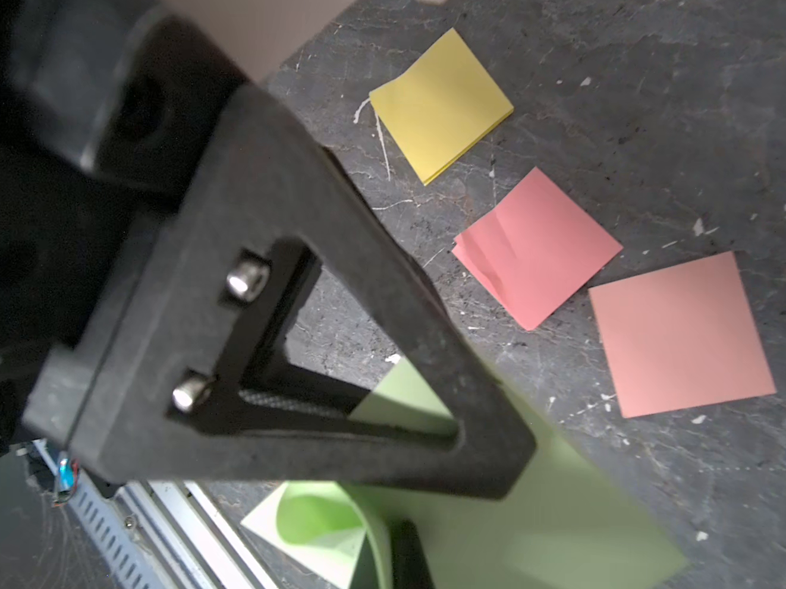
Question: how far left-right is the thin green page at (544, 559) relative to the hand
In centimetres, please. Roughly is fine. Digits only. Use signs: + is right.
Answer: 3

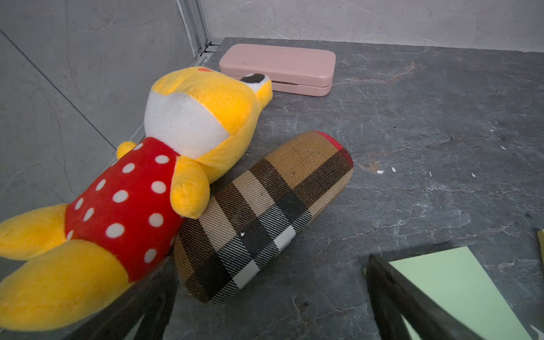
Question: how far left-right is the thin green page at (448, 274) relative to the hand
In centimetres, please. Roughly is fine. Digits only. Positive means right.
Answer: 12

